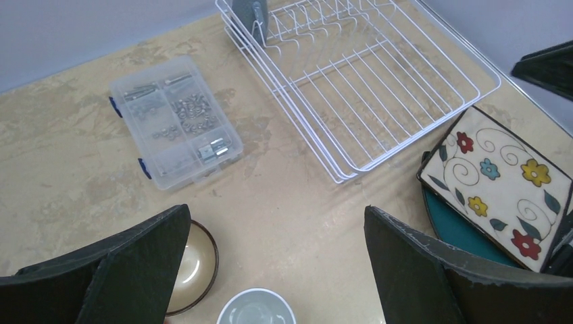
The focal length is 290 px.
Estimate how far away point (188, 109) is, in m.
0.463
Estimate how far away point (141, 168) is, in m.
0.443
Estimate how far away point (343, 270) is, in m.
0.420
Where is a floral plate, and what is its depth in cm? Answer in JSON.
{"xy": [488, 173], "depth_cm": 46.7}
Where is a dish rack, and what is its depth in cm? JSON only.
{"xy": [367, 84], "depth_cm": 56.2}
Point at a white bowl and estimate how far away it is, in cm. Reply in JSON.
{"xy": [257, 306], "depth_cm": 32.2}
